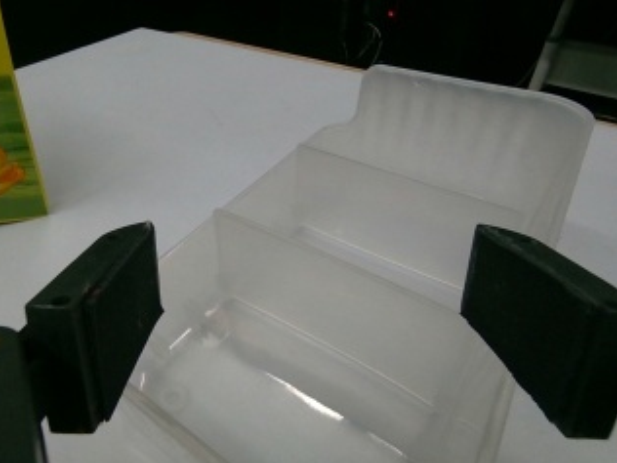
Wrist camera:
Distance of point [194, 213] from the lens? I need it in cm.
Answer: ~30 cm
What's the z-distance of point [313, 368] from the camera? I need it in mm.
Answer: ~207 mm
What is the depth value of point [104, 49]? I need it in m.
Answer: ~0.57 m
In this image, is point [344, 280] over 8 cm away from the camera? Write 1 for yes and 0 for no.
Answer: 1
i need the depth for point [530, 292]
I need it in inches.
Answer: ~3 in
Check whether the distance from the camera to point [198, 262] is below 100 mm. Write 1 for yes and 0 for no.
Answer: 0
